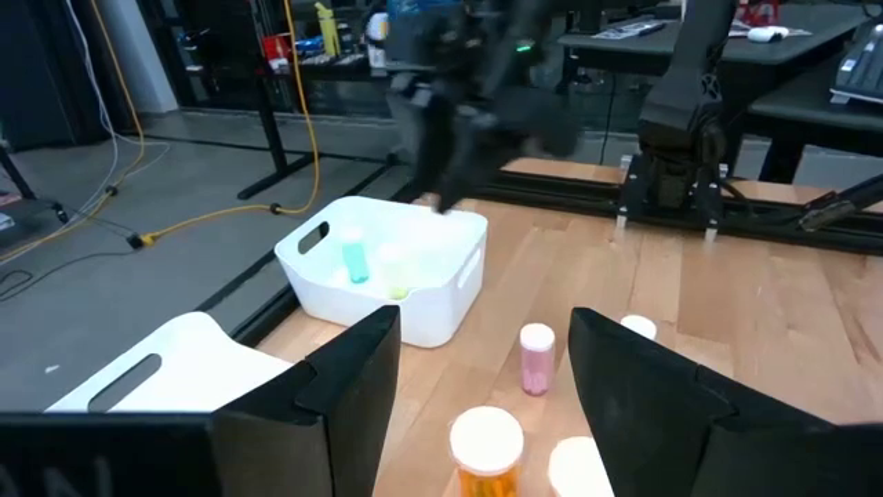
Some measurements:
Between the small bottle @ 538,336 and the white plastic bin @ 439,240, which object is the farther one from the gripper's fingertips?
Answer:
The white plastic bin
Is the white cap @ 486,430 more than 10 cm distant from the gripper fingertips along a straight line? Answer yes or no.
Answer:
Yes
